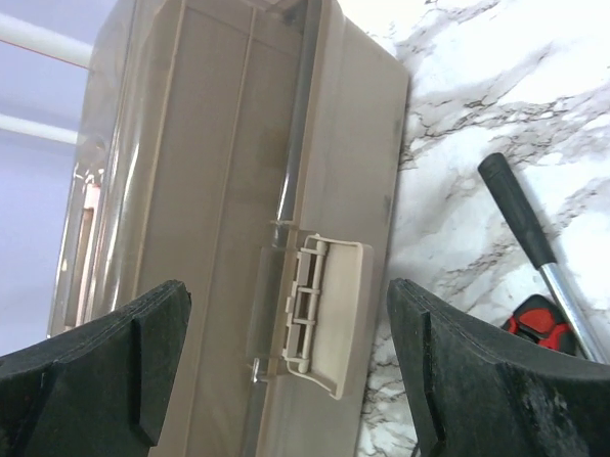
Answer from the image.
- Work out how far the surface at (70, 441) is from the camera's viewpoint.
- 2.8in
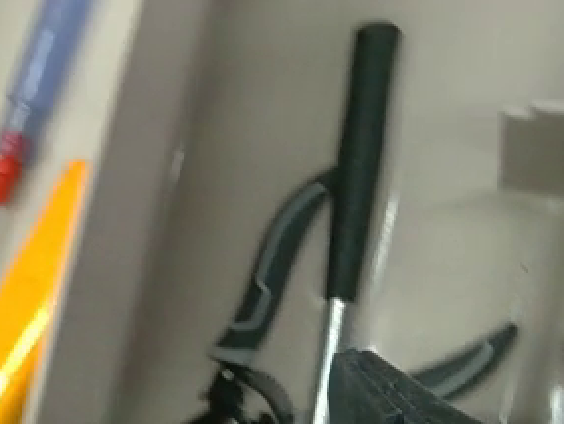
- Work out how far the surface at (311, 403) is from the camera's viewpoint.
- 13.4in
